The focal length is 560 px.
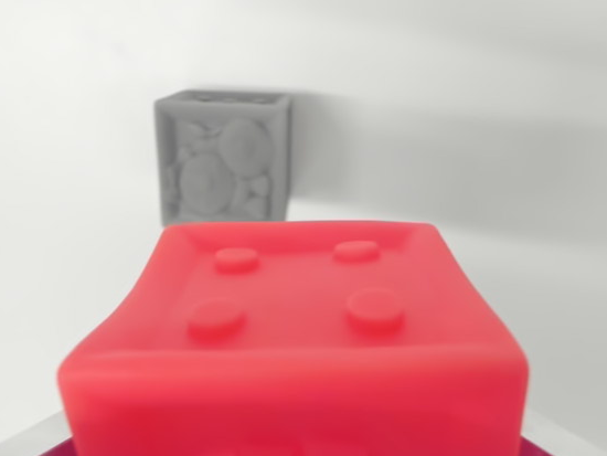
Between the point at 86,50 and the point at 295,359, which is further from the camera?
the point at 86,50

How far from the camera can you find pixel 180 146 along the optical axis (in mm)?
237

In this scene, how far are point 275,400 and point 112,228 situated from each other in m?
0.255

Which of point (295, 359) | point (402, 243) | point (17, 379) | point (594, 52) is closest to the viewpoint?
point (295, 359)

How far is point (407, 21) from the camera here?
0.875ft

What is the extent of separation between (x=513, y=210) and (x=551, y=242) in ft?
0.091

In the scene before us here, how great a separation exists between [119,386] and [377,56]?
0.772ft

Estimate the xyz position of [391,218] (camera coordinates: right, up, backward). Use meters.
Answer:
(0.047, 0.005, -0.295)

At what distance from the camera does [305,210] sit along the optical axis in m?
0.295

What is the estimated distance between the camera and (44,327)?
0.321 meters

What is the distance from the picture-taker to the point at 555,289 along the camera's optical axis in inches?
11.99

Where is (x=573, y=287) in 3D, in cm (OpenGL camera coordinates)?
(14.7, -3.2, -30.4)

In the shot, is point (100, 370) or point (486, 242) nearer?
point (100, 370)

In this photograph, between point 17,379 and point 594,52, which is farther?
point 17,379

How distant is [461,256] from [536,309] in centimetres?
5.3

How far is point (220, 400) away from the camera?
0.224 ft

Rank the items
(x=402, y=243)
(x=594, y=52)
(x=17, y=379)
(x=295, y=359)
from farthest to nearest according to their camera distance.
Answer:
(x=17, y=379) > (x=594, y=52) > (x=402, y=243) > (x=295, y=359)

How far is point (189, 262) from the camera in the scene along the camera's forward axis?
9.6cm

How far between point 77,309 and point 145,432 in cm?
26.8

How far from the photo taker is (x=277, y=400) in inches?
2.68

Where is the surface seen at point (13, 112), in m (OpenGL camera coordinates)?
(-0.145, 0.058, -0.285)

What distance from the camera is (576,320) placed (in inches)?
12.18

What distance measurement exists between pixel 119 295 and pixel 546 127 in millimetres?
243
